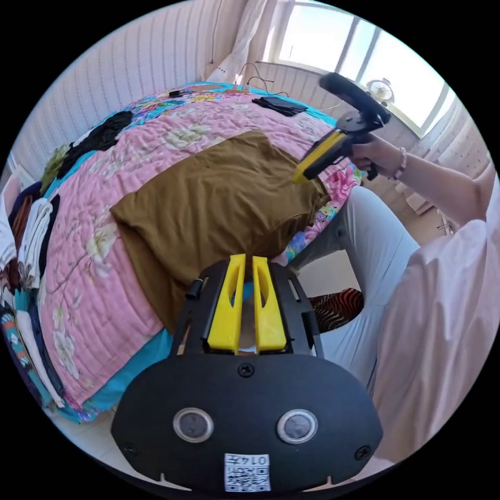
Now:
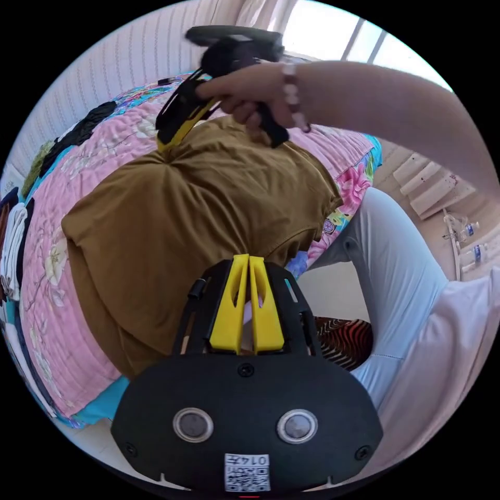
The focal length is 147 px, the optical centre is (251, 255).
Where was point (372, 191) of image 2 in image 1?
[357, 189]
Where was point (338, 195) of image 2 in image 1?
[326, 193]
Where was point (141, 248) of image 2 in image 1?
[193, 223]
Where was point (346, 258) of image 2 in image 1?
[340, 246]
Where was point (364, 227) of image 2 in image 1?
[350, 216]
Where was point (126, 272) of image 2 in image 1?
[181, 239]
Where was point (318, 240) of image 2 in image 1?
[311, 225]
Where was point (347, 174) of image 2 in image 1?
[335, 176]
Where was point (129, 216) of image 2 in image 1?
[180, 204]
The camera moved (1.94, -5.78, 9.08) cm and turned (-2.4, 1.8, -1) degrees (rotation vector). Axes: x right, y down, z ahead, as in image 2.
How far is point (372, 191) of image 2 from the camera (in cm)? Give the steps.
Match in image 1: (357, 189)
Lens distortion: too large to triangulate
Depth ≈ 28.1 cm
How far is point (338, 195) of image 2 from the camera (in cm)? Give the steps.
Match in image 1: (326, 193)
Lens distortion: too large to triangulate
Depth ≈ 26.1 cm
